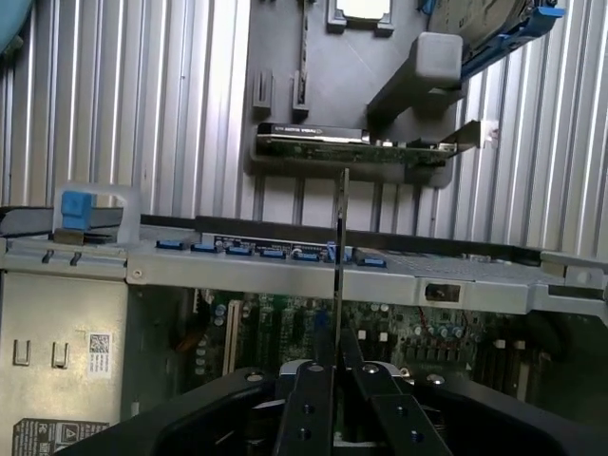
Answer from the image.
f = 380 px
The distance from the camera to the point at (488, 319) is 37.2 centimetres.
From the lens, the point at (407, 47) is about 36.3 centimetres away.
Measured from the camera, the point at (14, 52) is 34.6 centimetres away.
